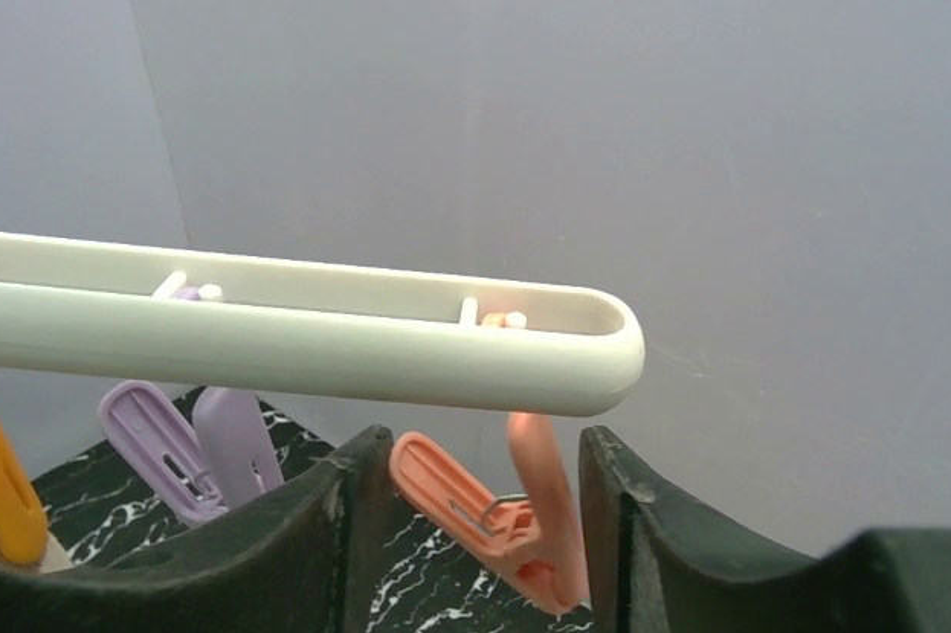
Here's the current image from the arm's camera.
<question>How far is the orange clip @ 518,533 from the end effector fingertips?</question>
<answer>2.5 cm</answer>
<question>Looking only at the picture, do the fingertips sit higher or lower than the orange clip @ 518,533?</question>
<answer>higher</answer>
